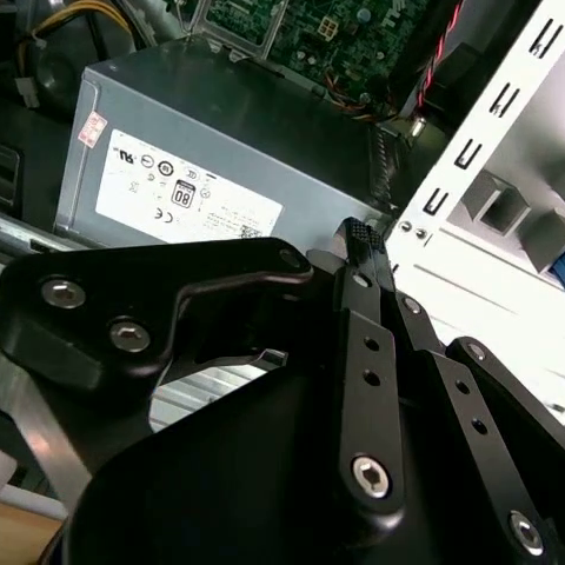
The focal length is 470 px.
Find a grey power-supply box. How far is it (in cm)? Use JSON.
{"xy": [197, 146], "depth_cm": 19.5}
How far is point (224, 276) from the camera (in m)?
0.10
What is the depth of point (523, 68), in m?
0.16
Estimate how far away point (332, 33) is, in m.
0.28
